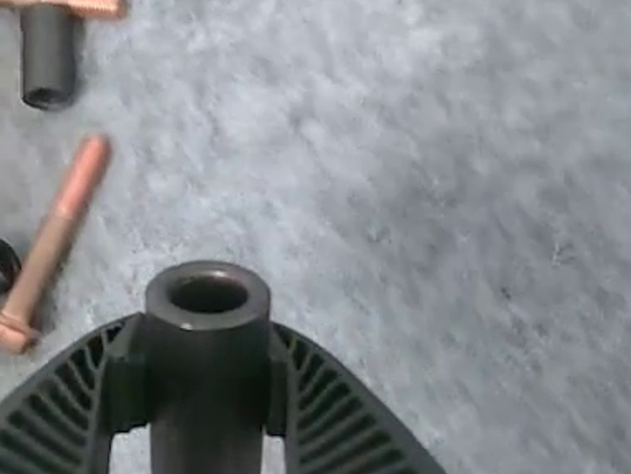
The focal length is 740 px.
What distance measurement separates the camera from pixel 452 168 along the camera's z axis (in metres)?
0.226

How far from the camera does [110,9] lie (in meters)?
0.256

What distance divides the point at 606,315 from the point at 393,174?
2.75 inches

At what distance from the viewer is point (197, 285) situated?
0.128m

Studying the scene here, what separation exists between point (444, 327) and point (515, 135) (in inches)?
2.39

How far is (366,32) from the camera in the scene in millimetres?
242

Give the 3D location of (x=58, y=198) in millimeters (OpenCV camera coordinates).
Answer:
(-84, -13, 238)

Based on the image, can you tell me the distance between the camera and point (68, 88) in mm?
247

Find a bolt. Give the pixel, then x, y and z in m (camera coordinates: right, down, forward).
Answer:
(53,236), at (-0.084, 0.000, 0.234)

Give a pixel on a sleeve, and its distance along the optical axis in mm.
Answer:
[204,425], 120 mm

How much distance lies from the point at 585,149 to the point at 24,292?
0.567 ft

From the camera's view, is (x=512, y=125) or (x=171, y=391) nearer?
(x=171, y=391)

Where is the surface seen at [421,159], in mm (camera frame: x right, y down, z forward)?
(32, -23, 229)

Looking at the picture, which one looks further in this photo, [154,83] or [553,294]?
[154,83]

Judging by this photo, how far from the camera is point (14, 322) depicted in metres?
0.223

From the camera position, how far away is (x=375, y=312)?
220mm

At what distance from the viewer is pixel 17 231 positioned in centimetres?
24.9

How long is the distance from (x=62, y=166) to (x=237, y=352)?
0.162 meters

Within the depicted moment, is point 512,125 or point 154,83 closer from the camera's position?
point 512,125
